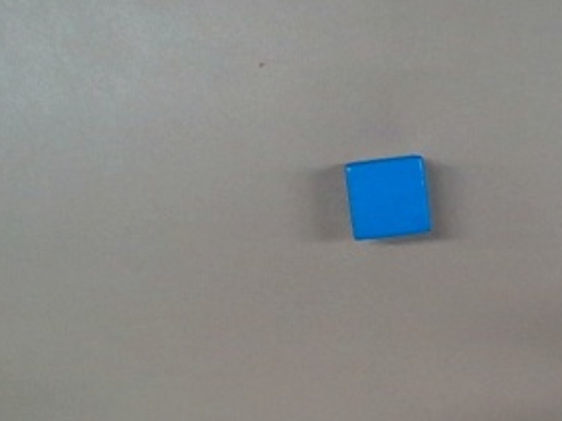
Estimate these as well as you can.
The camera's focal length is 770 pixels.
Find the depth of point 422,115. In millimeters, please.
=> about 532 mm
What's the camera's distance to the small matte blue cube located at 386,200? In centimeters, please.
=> about 49.0 cm
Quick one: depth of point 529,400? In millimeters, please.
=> about 540 mm
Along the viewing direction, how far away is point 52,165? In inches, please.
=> about 22.4 in
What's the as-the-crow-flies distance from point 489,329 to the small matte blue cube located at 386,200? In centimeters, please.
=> about 13.4 cm
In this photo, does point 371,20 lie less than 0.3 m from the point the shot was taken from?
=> nope
